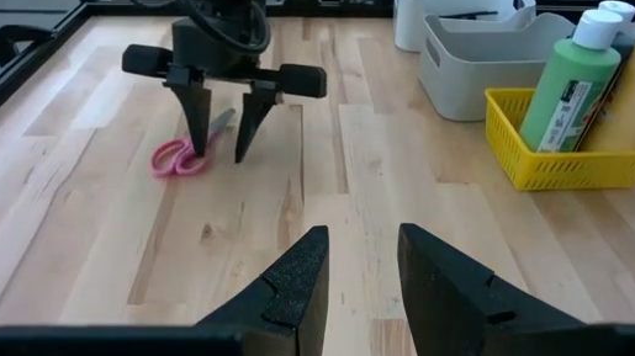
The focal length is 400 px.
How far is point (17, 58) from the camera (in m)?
0.528
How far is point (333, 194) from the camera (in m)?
0.385
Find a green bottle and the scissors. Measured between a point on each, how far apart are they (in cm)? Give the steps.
Green bottle: at (580, 69), depth ≈ 30.9 cm
Scissors: at (174, 159), depth ≈ 40.7 cm
Difference across the image ≈ 36.0 cm
Depth difference = 40.7 - 30.9 = 9.8 cm
Distance = √(difference across the image² + depth difference²) = √(36.0² + 9.8²) = 37.3 cm
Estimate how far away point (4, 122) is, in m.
0.454
